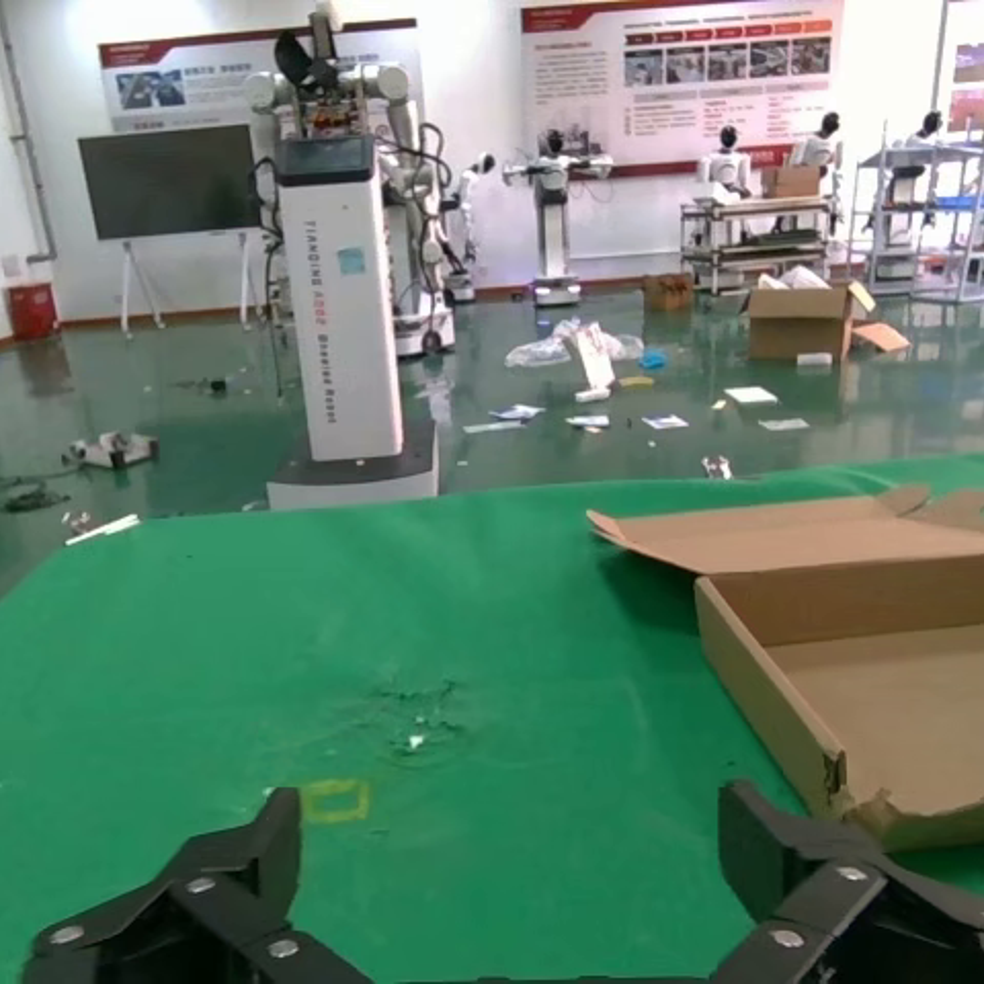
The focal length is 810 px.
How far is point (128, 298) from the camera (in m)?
6.536
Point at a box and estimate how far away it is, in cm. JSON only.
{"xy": [780, 183], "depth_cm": 558.8}
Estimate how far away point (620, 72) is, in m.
6.027
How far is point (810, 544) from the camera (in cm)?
60.0
